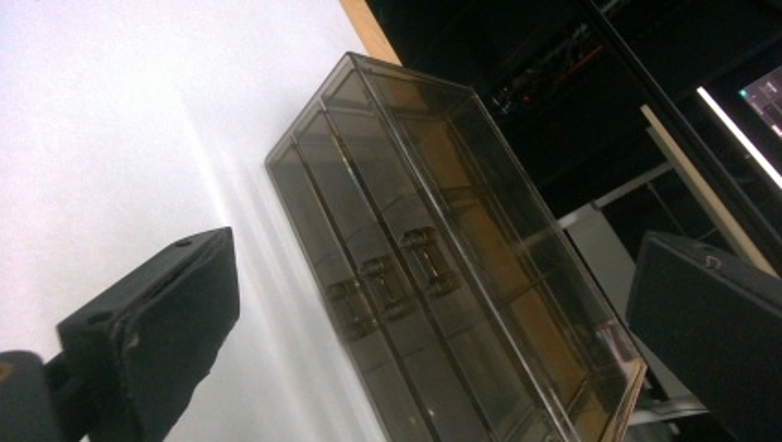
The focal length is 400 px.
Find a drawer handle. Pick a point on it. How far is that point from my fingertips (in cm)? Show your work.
Where the fingertips would meet: at (422, 244), depth ~ 11.2 cm
Drawer handle: at (419, 238), depth ~ 20.0 cm
Forward = object depth - fingertip depth = 20.0 - 11.2 = 8.8 cm
Right of the fingertips ~ 0.6 cm
Down from the fingertips ~ 0.2 cm
Straight-line distance = sqrt(forward**2 + right**2 + down**2) = sqrt(8.8**2 + 0.6**2 + 0.2**2) = 8.8 cm
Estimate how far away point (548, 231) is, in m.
0.285
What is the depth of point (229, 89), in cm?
29.0
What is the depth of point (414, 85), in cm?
25.4
